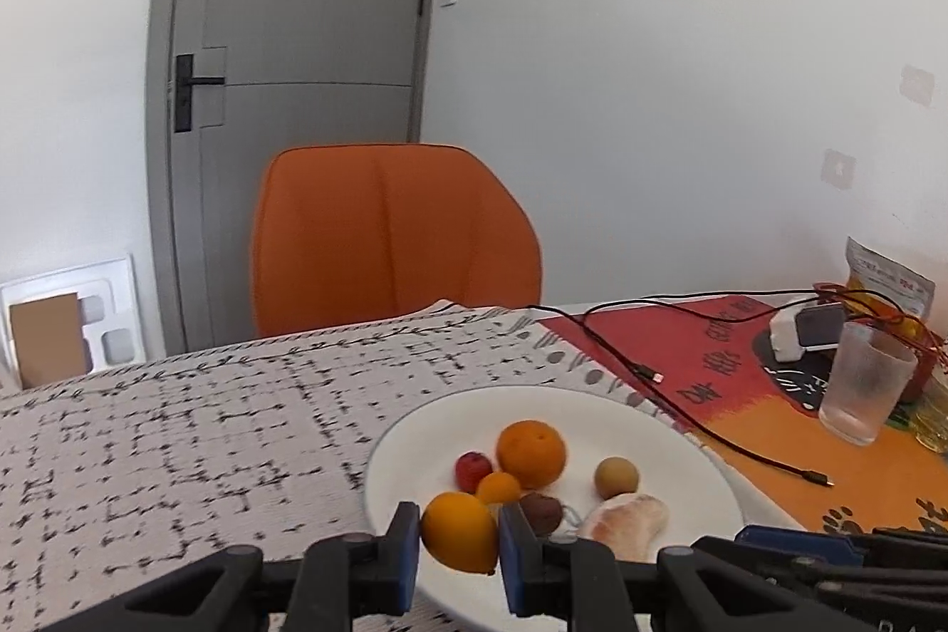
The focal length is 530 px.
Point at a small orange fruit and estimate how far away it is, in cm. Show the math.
Pixel: (457, 526)
Edge pixels: (459, 491), (459, 570)
Size in pixels = 570 - 491 = 79 px
Actual size ≈ 2.1 cm
Depth = focal length × actual size / size in pixels = 530 × 2.1 / 79 = 14.1 cm
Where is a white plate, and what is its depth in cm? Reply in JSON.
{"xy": [414, 459], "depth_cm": 29.2}
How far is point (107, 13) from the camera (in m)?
0.920
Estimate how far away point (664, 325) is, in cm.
58.9
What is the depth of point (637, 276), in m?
1.006
